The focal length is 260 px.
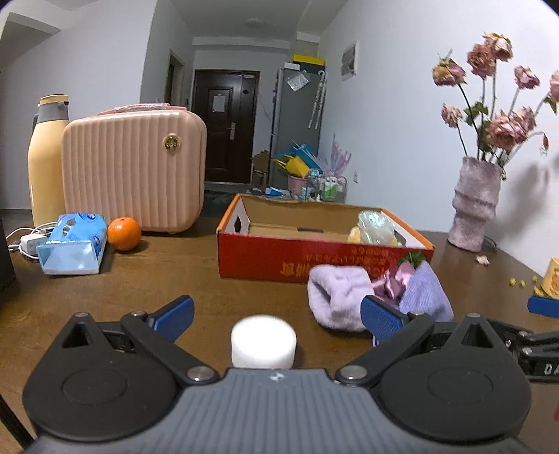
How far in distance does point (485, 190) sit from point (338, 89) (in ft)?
7.21

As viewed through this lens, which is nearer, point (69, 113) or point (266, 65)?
point (69, 113)

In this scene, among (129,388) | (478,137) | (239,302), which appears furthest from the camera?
(478,137)

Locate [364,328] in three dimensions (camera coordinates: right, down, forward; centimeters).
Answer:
(9.0, 10.0, 25.2)

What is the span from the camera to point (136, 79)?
2002 millimetres

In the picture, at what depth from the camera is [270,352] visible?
0.20 metres

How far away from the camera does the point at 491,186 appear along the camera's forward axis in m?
0.48

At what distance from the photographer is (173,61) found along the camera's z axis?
293.2 centimetres

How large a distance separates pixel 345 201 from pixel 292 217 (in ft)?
5.29

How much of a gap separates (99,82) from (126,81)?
35.4 cm

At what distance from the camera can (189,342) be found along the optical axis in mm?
238

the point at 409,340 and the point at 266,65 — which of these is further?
the point at 266,65

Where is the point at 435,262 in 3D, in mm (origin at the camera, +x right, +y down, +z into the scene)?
(328, 61, 473)

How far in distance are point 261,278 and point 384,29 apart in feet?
6.11

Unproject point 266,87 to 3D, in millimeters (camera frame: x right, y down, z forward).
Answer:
(-210, -2590, 4126)

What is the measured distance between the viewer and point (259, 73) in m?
4.00

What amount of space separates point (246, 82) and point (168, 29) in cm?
196.6

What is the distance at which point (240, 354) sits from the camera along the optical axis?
0.20m

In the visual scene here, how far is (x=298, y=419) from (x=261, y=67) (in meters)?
4.91

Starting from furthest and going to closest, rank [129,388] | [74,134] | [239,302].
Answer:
[74,134]
[239,302]
[129,388]

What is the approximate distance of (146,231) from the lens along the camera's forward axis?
18.18 inches

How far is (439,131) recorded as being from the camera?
939 millimetres

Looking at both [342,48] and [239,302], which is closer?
[239,302]
